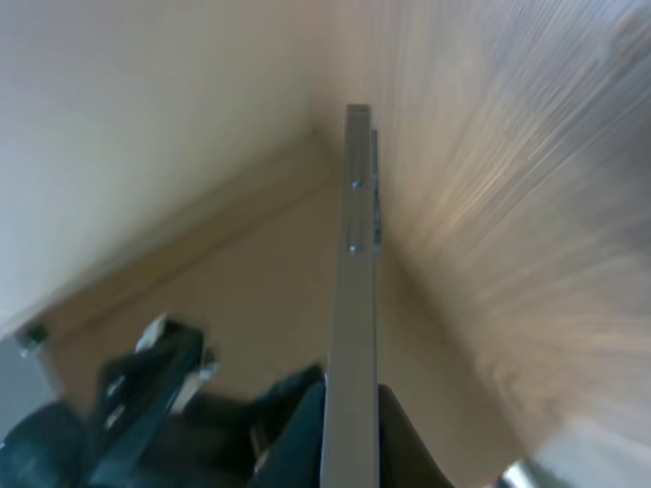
Prompt: What's the distance to the point at (71,171) from the camera position?
a: 1391 mm b: 959 mm c: 661 mm
Response: c: 661 mm

Prompt: Which is nearer to the camera, would you say: the point at (354,468) or the point at (406,316)?
a: the point at (354,468) b: the point at (406,316)
Response: a: the point at (354,468)

Prompt: Depth of the point at (265,292) minus depth of the point at (469,194)?
a: 497 mm b: 282 mm
Response: a: 497 mm

Prompt: What distance is the point at (556,401) from the camera at?
a: 893 mm b: 272 mm c: 493 mm
Response: c: 493 mm

Prompt: What's the camera's distance to the point at (158,151)?
a: 364 mm b: 183 mm c: 725 mm
Response: c: 725 mm

